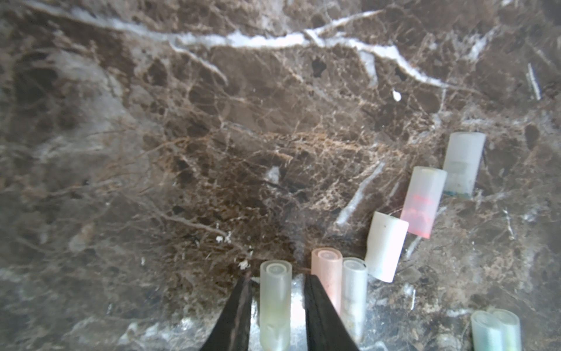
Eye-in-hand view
How far in front of the end effector tip, along its axis, is the translucent grey pen cap at (x=355, y=272)?
Answer:
6 mm
Do we move right or left to line up with the translucent grey pen cap at (x=355, y=272)?
Answer:
Right
